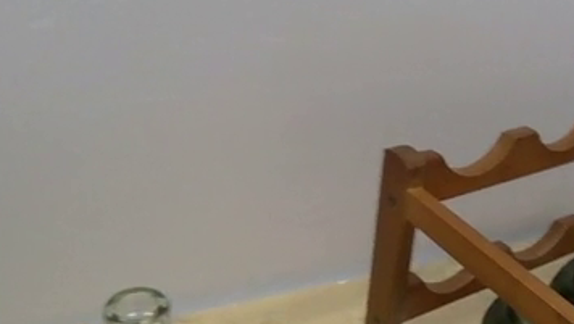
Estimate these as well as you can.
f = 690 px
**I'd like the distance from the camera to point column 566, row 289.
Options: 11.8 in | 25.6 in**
25.6 in

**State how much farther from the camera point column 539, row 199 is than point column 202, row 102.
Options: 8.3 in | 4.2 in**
8.3 in

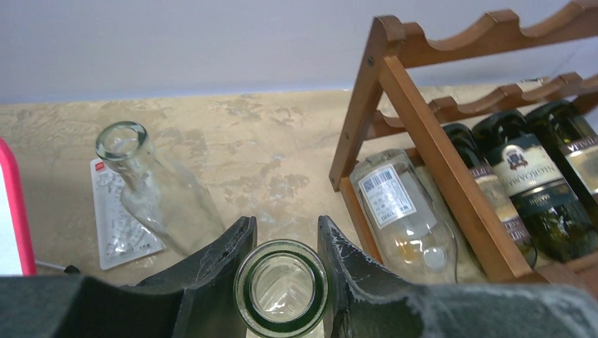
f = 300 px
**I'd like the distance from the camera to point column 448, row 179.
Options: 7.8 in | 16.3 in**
7.8 in

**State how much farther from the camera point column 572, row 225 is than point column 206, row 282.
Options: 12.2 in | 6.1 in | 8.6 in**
12.2 in

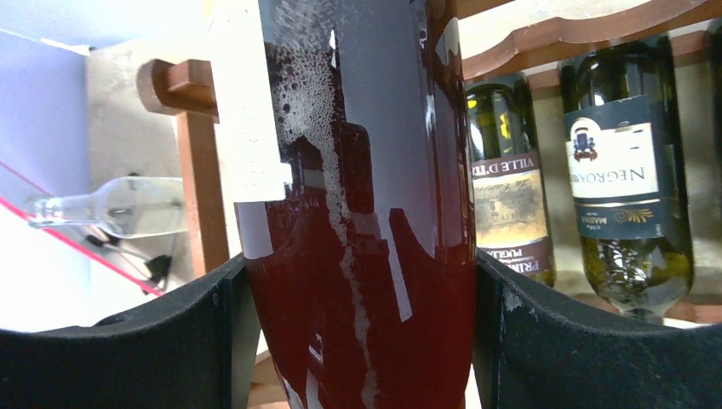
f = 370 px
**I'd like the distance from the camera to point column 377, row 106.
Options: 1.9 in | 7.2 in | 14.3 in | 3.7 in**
3.7 in

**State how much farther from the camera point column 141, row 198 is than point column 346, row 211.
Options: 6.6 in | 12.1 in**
12.1 in

